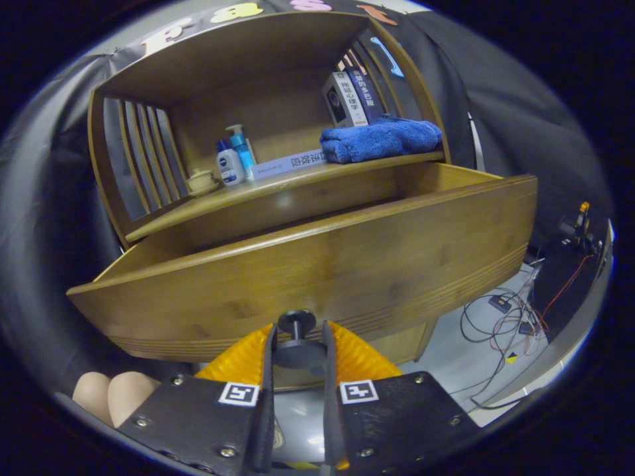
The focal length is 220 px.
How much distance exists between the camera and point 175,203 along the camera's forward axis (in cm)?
43.2

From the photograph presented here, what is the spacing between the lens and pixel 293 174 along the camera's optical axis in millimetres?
308

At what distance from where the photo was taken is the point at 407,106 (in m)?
0.315

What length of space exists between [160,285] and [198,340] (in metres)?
0.067

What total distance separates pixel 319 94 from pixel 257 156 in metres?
0.294

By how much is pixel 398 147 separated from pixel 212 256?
0.273m

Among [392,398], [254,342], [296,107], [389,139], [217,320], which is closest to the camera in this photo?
[392,398]

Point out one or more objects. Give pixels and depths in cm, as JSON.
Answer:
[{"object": "flat white box", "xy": [290, 163], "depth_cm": 42.7}, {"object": "pale floor", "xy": [456, 350], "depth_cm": 56.0}, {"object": "folded blue towel", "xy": [380, 137], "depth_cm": 25.0}, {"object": "wooden cabinet", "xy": [270, 86], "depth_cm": 47.4}, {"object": "drawer", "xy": [323, 271], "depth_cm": 12.9}, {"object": "blue pump bottle", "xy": [241, 149], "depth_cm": 47.9}]

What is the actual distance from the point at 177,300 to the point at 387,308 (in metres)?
0.156

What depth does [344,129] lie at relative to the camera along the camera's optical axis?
278mm

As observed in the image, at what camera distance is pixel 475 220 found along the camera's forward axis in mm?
134

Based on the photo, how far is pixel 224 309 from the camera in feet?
0.429

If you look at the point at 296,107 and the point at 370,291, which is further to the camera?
the point at 296,107

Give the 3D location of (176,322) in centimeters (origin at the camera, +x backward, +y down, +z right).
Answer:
(-13.2, 7.6, -11.0)

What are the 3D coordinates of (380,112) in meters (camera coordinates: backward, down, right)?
(-0.383, -0.315, 0.143)

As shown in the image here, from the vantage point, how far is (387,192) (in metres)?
0.433

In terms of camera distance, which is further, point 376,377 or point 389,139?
point 389,139

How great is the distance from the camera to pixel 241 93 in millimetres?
469
